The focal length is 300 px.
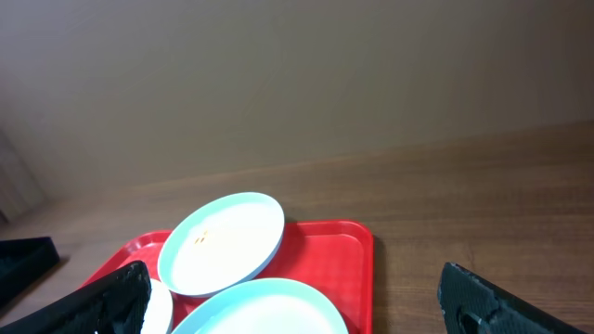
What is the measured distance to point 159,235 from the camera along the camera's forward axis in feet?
1.646

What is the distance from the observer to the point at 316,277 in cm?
34.6

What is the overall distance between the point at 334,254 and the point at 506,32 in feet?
1.401

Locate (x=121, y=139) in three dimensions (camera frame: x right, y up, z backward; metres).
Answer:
(-0.434, 0.066, -0.750)

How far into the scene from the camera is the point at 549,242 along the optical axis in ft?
0.997

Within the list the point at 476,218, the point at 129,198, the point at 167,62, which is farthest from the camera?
the point at 129,198

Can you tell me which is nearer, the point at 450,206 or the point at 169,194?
the point at 450,206

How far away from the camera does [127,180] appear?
0.811 metres

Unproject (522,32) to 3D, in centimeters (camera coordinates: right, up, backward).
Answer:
(34.7, 20.3, -45.2)

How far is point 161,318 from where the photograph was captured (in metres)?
0.339

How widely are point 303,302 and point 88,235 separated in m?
0.527

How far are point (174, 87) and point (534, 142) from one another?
67.6 cm

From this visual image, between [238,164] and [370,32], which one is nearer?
[370,32]

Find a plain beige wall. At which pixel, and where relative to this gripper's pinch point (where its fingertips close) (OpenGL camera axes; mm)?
[297, 75], offset (6, 205, -474)

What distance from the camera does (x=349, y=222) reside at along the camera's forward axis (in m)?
0.396

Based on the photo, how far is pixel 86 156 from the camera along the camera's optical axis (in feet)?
2.652

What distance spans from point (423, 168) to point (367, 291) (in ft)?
0.887

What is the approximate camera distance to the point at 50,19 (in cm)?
64.3
